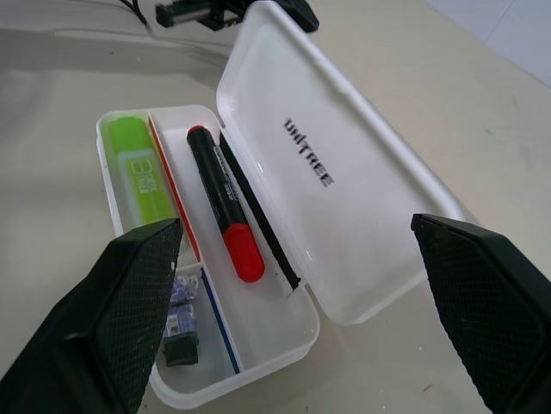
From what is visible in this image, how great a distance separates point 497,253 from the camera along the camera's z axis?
6.9cm

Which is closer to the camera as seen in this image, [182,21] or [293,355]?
[293,355]

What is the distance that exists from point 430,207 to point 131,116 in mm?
206

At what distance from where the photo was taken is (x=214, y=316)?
185 millimetres

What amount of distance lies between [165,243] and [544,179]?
1.366 feet

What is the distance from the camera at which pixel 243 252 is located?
0.20 m

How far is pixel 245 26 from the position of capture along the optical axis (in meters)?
0.22

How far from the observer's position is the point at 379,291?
0.526 feet

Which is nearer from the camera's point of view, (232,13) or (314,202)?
(314,202)

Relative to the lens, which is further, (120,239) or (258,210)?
(258,210)

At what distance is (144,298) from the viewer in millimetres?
72

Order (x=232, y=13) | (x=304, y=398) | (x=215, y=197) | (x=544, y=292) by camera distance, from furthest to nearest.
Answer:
(x=232, y=13), (x=215, y=197), (x=304, y=398), (x=544, y=292)

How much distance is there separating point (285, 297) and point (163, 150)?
0.423ft

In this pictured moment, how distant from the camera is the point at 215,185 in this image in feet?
0.71

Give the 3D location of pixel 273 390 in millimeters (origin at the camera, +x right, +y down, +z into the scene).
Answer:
(1, 89, 163)

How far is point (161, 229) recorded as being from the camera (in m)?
0.09

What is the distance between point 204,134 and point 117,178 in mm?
67

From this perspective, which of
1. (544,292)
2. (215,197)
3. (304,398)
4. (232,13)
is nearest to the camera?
(544,292)

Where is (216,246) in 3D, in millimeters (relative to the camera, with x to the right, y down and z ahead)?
(-34, 25, 215)

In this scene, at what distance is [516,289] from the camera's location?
0.201ft

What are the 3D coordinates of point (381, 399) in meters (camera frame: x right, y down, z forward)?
(0.056, 0.097, 0.168)

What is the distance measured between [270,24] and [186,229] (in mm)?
134

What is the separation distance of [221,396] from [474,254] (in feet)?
0.44
